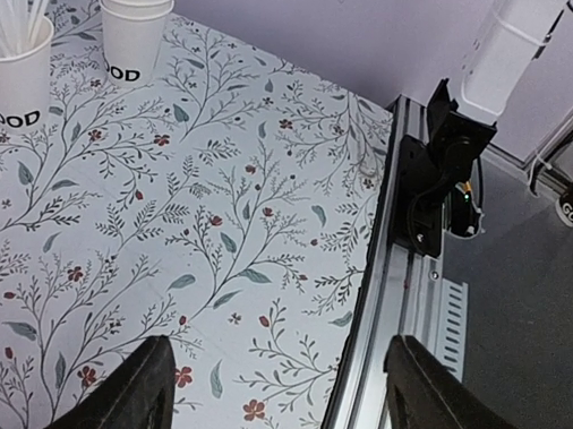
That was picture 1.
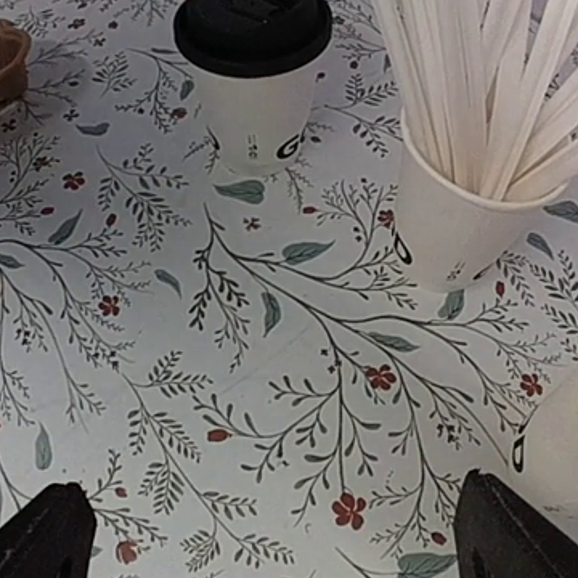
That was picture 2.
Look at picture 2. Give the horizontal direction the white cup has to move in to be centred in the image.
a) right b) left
b) left
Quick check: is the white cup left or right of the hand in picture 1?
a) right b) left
b) left
